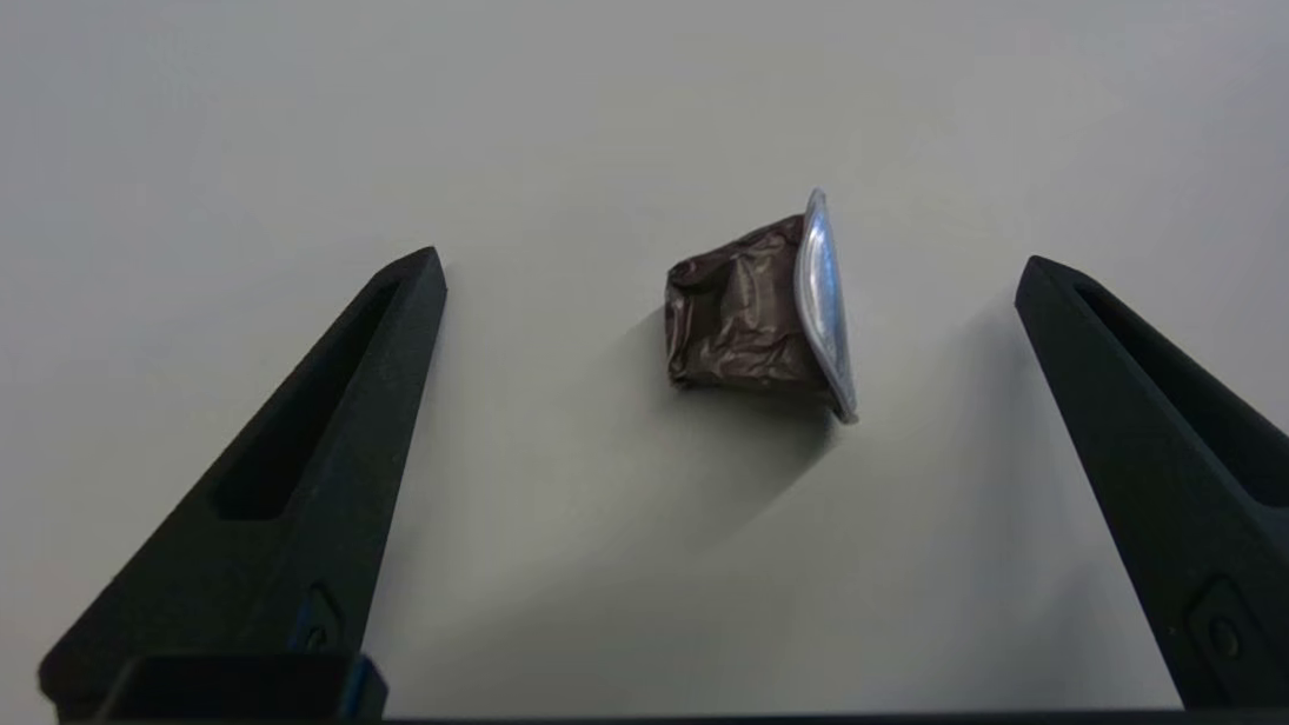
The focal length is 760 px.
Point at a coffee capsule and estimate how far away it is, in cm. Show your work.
Location: (756, 319)
Edge pixels: (665, 326), (843, 305)
Size in the image = √((843 - 665)² + (326 - 305)²) = 179 px
Actual size ≈ 2.7 cm
Depth = focal length × actual size / size in the image = 760 × 2.7 / 179 = 11.5 cm
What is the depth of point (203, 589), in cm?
6.6
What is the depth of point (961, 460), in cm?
12.5
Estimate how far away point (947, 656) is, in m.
0.115
